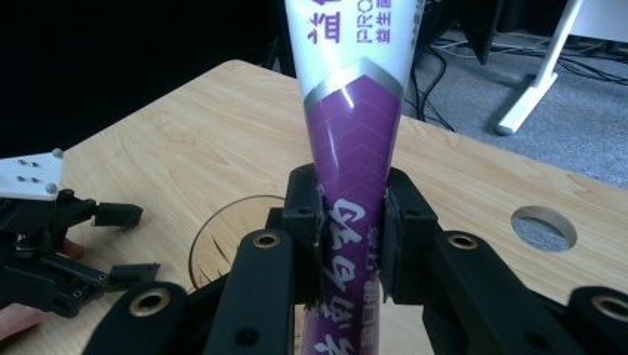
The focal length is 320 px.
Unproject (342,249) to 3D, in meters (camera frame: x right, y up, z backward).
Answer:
(0.008, -0.019, -0.087)

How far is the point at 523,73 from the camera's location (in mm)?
1492

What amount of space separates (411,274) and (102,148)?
1.668 feet

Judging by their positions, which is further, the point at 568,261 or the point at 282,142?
the point at 282,142

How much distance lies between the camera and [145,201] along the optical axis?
375 millimetres

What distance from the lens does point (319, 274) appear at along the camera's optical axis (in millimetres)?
80

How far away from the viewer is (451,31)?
6.022ft

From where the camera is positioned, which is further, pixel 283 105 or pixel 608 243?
pixel 283 105

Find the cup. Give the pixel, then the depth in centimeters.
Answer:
(221, 244), 22.4 centimeters

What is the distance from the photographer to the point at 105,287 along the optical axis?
0.258 m

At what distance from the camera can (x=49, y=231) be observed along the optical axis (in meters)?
0.265

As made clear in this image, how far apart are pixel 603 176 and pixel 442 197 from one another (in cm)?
107.1

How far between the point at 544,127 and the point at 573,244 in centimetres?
118.3

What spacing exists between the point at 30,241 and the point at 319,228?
0.269 m

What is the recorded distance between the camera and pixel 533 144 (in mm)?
1168

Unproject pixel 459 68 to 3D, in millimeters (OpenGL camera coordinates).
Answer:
(725, 537, -1587)

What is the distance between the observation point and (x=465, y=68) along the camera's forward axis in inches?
62.21

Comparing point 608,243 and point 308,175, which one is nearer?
point 308,175

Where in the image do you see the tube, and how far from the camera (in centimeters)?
(353,184), 8.3 centimeters
